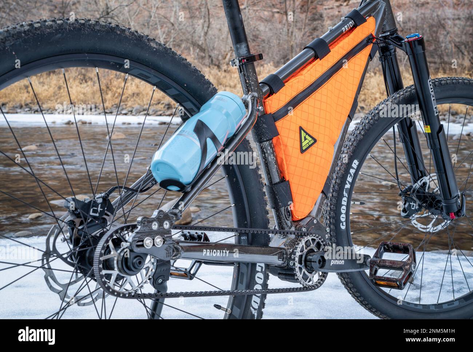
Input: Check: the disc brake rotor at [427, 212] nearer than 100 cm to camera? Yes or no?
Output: No
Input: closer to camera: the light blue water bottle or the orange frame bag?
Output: The light blue water bottle
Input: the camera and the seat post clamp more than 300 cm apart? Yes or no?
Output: No
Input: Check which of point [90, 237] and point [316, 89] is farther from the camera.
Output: Point [316, 89]
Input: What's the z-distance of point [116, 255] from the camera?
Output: 148 cm
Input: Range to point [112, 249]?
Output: 149 cm
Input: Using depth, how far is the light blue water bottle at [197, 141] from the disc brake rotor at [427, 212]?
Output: 80 cm
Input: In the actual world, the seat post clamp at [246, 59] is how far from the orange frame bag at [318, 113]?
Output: 25 cm
